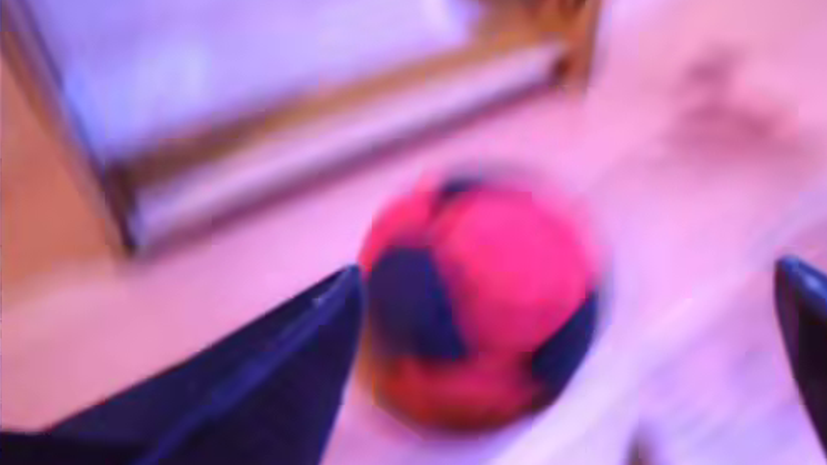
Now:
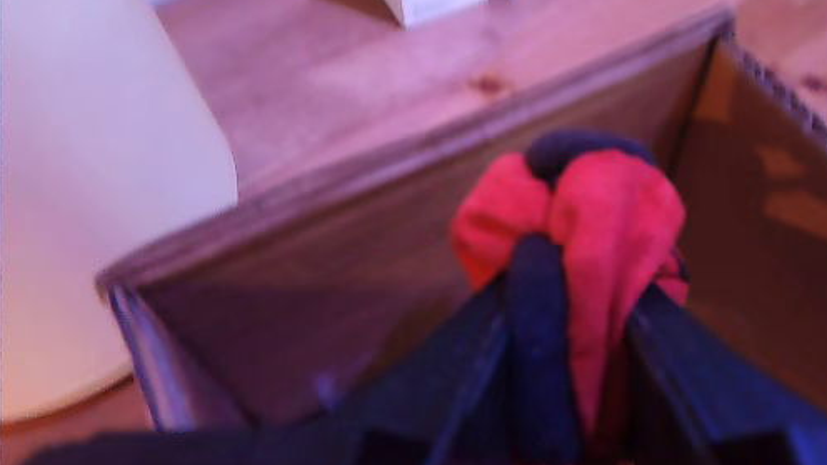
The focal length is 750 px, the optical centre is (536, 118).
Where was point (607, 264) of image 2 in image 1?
moved
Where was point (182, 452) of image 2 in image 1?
on the gripper
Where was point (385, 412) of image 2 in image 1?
on the gripper
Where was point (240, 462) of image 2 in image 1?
on the gripper
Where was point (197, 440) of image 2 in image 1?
on the gripper
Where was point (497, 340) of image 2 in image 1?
on the gripper
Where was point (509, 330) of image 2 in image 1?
on the gripper
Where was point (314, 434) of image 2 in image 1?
on the gripper
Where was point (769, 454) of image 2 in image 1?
on the gripper
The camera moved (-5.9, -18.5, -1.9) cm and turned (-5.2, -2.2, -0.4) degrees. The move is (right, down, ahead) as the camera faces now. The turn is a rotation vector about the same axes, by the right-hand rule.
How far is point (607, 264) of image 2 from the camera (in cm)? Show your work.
In image 1: it moved, so can't triangulate
Estimated depth ≈ 9.7 cm
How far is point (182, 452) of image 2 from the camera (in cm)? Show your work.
In image 1: it moves with the camera, so can't triangulate
Estimated depth ≈ 5.5 cm
